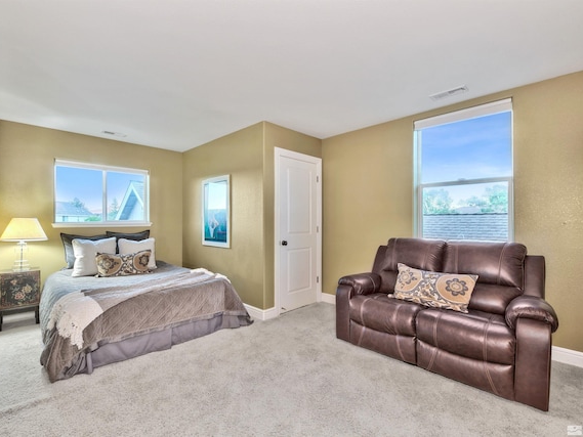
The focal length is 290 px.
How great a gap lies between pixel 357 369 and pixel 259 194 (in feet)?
7.24

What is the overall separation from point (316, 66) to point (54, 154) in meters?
3.75

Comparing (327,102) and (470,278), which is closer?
(470,278)

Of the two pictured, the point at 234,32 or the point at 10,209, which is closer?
the point at 234,32

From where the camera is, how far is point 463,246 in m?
2.84

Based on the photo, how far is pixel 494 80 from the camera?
2.67 meters

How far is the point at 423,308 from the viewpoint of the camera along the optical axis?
249 centimetres

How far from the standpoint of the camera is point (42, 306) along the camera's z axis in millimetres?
2908

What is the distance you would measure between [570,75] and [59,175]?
5.83m

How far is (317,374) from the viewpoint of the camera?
7.60ft

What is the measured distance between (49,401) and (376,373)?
2.37 m

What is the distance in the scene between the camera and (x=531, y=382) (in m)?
1.92

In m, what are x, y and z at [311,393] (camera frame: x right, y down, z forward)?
(0.14, 1.25, 2.06)

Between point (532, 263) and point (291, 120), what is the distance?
111 inches

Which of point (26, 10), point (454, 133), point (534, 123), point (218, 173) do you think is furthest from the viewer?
point (218, 173)

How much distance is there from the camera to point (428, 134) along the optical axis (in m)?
3.47

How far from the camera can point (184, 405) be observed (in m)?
1.89

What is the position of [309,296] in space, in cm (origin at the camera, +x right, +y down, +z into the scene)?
(26, 114, 424)

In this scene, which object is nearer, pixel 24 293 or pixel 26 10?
pixel 26 10

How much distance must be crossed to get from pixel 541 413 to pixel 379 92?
2.76 m

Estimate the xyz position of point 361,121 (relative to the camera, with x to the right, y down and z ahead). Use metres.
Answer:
(0.88, -1.24, 3.70)

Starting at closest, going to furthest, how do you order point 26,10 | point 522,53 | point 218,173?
point 26,10, point 522,53, point 218,173

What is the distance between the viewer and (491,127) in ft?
9.92
